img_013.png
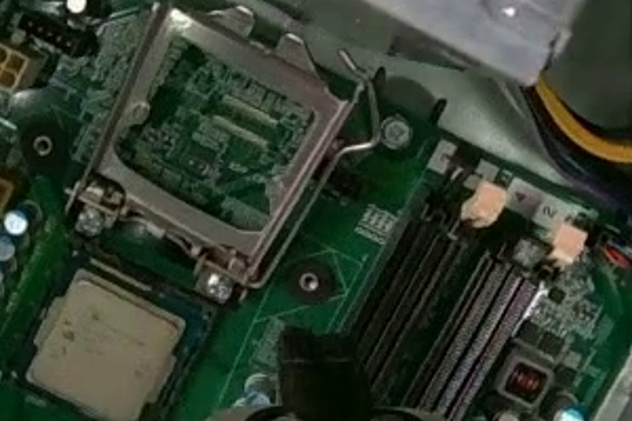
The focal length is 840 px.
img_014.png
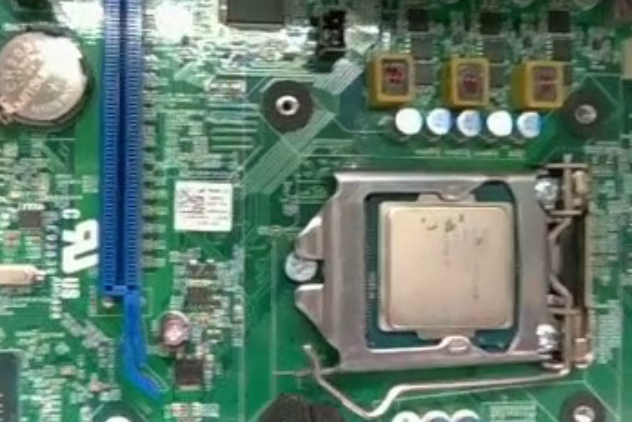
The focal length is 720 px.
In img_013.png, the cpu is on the left.
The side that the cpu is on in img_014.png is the right.
